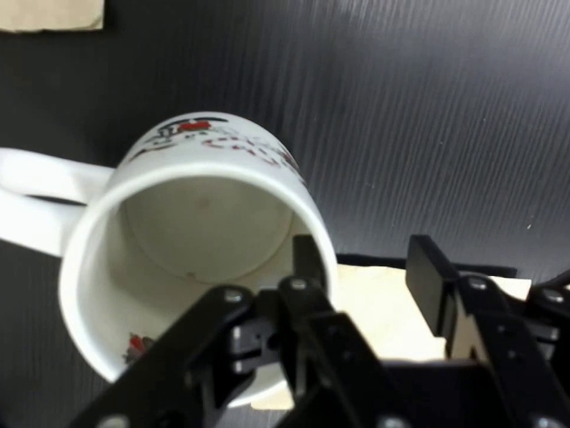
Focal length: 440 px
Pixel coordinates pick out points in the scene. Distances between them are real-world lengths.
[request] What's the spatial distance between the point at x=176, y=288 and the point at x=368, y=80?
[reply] About 14.8 centimeters, straight-line.
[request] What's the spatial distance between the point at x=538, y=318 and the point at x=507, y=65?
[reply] About 17.2 centimeters, straight-line.
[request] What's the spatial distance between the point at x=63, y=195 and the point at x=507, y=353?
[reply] About 16.4 centimeters, straight-line.
